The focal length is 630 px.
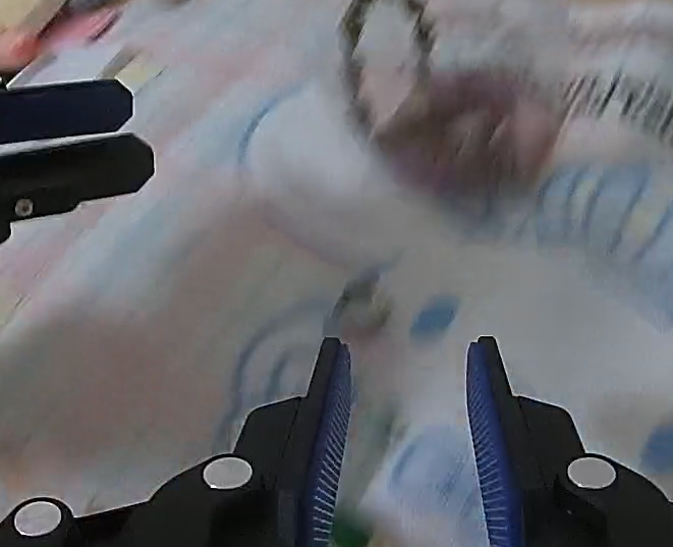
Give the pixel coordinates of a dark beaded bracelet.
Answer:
(388, 51)

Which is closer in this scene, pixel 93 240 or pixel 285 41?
pixel 93 240

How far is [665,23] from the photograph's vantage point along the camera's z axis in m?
0.254

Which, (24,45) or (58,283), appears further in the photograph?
(24,45)

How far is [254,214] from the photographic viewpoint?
10.37 inches

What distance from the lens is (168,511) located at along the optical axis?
0.075 m

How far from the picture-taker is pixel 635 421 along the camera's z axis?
0.169 metres

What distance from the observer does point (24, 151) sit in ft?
0.506

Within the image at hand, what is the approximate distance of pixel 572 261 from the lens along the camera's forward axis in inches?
7.96

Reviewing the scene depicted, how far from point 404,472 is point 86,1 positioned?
0.457 m

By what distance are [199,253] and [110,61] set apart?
0.667ft

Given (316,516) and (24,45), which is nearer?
(316,516)

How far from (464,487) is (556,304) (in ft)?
0.224

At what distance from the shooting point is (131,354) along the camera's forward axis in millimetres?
234

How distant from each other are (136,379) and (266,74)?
0.596 feet

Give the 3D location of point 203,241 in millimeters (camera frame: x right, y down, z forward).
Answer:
(-56, -13, 261)

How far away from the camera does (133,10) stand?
1.422 feet

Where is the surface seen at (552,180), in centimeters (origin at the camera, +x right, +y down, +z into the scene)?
(8.1, -3.4, 22.4)
